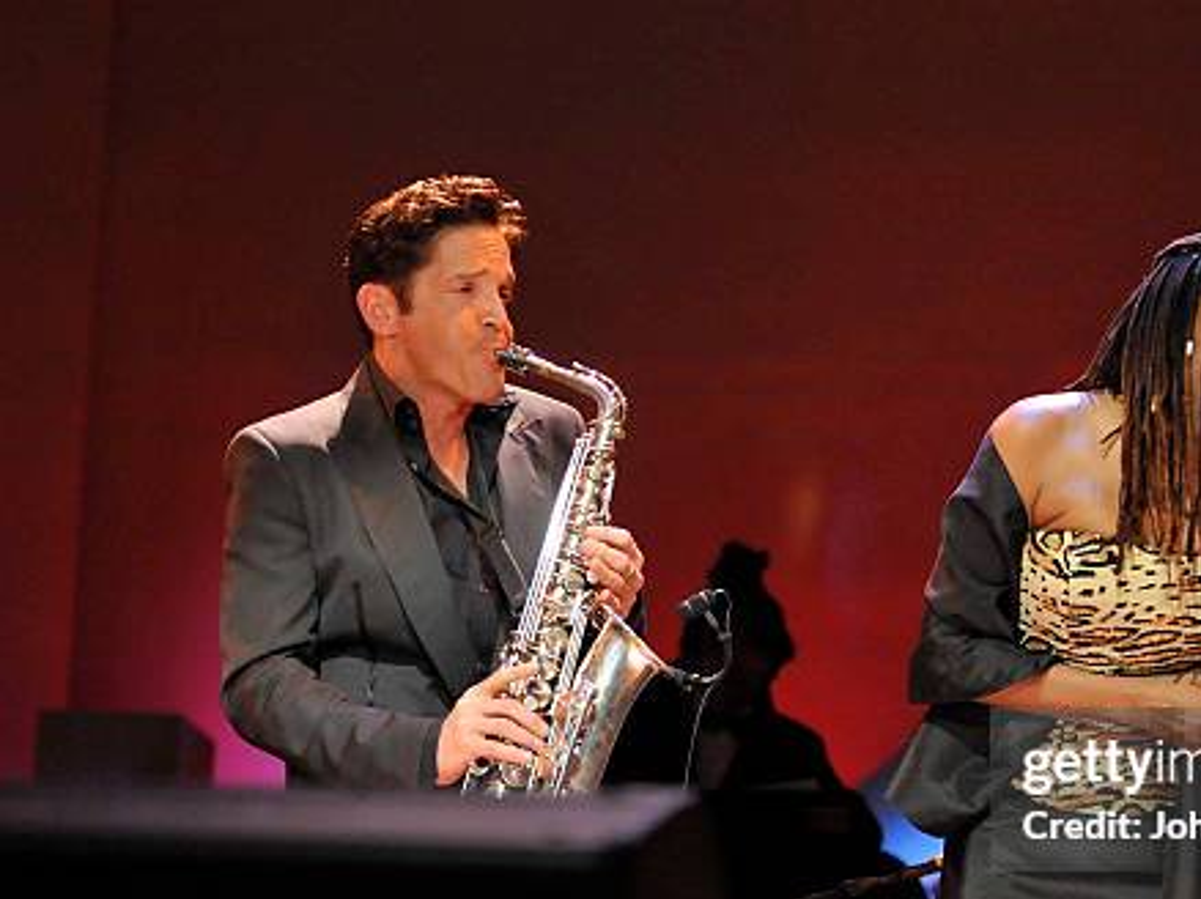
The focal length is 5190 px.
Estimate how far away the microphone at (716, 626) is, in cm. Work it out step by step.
Edge pixels: (714, 588), (704, 697)
Physical size across the view: about 14.6 cm
Size in the image = sqrt((714 - 704)^2 + (697 - 588)^2) = 109 px
Distance = focal length * physical size / size in the image = 5190 * 14.6 / 109 = 695.2 cm
